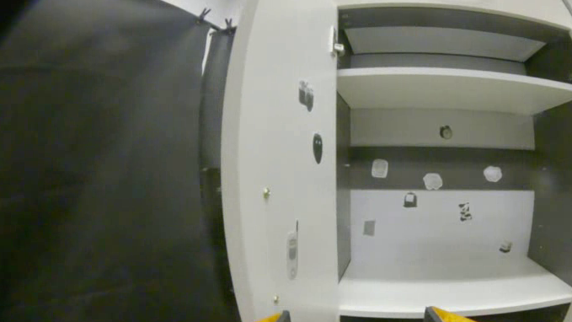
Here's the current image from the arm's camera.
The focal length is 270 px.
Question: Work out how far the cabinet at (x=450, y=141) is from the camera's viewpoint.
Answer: 0.564 meters

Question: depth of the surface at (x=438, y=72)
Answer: 0.367 meters

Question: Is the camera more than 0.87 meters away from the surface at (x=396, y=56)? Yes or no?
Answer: no

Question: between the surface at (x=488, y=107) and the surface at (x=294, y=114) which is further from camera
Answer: the surface at (x=488, y=107)

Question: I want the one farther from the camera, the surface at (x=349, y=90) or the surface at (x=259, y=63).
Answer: the surface at (x=349, y=90)

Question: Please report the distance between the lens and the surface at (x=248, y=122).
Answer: 0.182 meters

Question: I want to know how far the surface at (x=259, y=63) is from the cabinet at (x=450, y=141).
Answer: 0.555 meters

